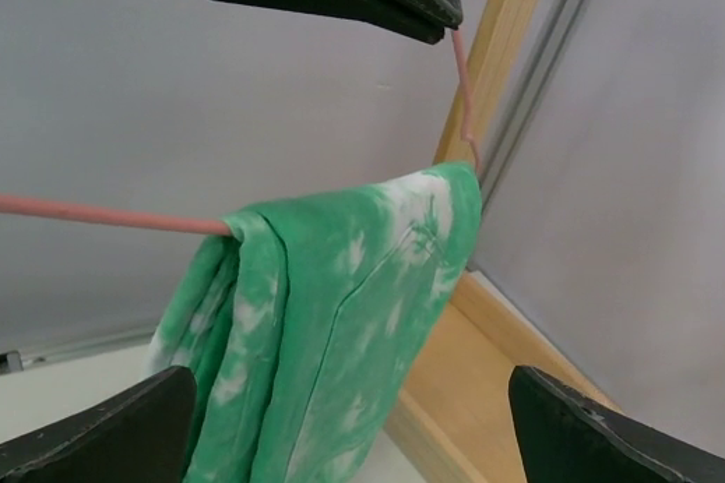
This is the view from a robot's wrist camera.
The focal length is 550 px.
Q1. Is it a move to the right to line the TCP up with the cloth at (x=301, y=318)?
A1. No

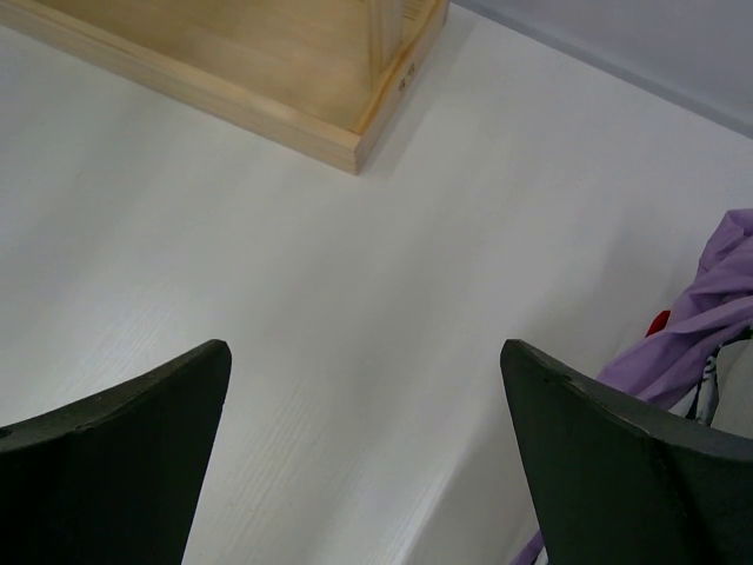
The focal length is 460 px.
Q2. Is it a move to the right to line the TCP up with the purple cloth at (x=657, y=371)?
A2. Yes

